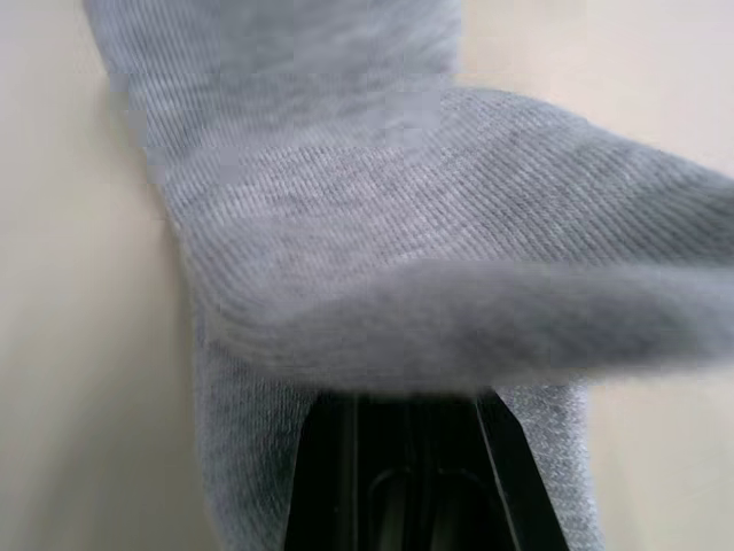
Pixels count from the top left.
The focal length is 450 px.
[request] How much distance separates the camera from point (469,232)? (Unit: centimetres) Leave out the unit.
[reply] 8.2
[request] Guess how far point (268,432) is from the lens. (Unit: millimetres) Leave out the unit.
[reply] 80
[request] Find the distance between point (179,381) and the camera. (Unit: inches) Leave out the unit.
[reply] 3.5
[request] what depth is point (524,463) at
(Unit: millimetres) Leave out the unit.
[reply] 60
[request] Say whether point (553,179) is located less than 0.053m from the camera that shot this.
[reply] No
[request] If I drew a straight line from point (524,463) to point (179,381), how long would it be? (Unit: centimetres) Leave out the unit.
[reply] 6.6
